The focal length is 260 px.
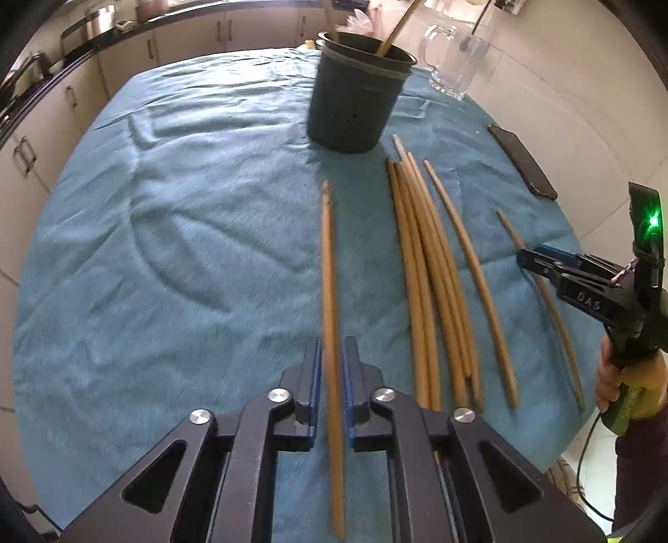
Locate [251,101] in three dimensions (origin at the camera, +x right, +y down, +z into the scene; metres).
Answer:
(-0.093, -0.204, 0.235)

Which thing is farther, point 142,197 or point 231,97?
point 231,97

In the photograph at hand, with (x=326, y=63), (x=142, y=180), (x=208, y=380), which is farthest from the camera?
(x=142, y=180)

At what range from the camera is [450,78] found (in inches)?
13.60

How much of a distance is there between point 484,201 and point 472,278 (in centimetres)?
10.8

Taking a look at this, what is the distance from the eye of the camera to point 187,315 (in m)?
0.132

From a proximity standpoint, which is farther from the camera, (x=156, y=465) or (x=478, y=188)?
(x=478, y=188)

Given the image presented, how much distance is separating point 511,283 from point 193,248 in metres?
0.255

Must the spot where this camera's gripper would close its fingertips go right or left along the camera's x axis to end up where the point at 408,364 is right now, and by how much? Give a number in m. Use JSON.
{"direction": "right", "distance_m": 0.046}

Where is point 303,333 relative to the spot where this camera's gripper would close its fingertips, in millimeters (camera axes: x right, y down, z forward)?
(-16, -4, 12)

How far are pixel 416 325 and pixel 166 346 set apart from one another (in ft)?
0.495

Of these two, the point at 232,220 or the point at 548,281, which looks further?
the point at 548,281

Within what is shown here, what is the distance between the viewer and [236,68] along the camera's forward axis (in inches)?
11.02

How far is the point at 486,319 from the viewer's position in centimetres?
16.8

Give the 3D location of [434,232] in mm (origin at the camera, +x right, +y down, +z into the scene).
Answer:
(79, -35, 185)

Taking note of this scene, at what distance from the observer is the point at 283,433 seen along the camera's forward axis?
6.3cm

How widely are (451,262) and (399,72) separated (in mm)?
151

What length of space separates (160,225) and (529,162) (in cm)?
50.3

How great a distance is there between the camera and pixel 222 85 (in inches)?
9.84

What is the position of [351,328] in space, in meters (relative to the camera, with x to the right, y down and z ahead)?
(0.011, 0.030, 0.148)

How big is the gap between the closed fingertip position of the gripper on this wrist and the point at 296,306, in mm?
33

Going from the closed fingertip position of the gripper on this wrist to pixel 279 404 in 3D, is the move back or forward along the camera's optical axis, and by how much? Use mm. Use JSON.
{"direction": "back", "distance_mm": 61}

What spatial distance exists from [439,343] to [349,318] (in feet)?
0.205

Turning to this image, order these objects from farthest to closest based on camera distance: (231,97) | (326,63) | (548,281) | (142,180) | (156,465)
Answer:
(231,97), (548,281), (142,180), (326,63), (156,465)

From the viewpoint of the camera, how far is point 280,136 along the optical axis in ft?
0.694

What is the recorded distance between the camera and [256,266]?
0.505ft

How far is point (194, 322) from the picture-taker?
0.132 meters
